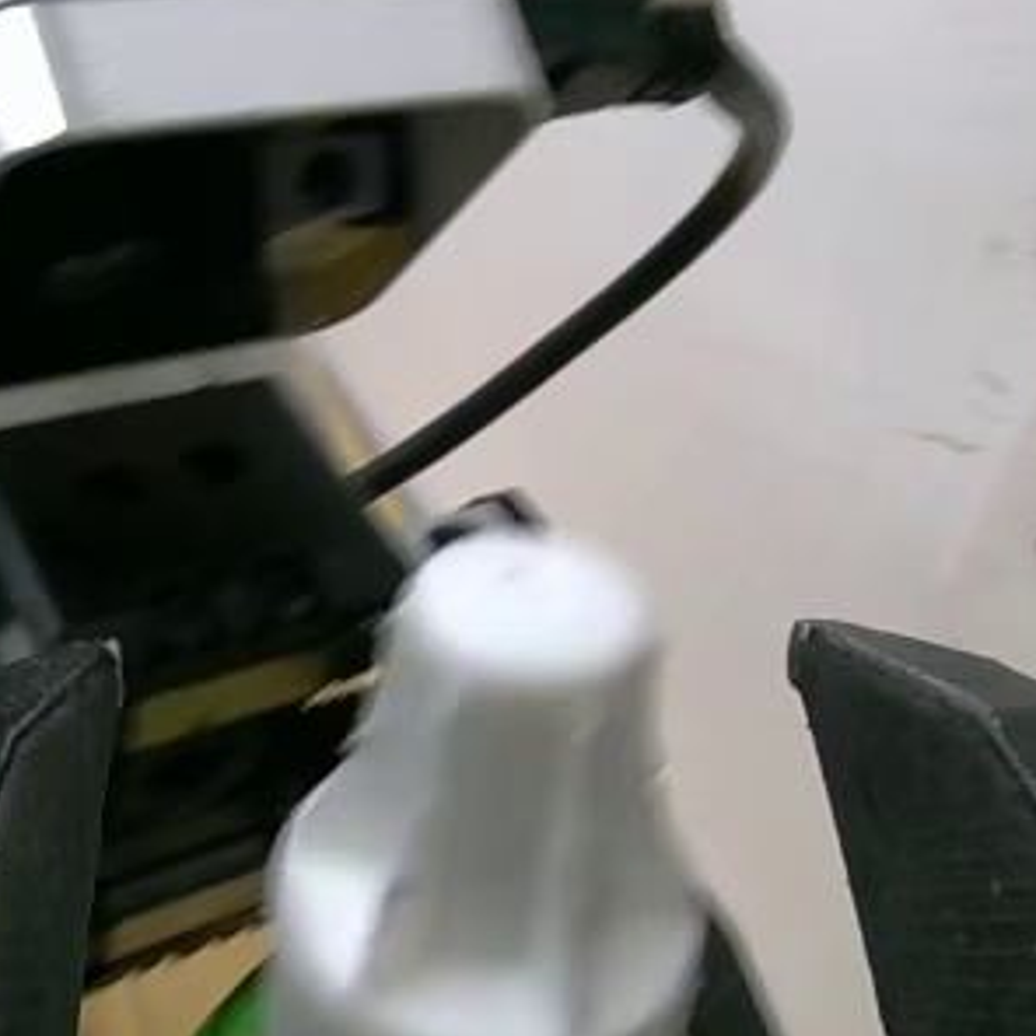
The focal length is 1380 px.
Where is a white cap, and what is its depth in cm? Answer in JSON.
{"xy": [481, 908], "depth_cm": 8.8}
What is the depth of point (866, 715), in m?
0.096
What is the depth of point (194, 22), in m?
0.090
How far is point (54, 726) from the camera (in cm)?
9.6
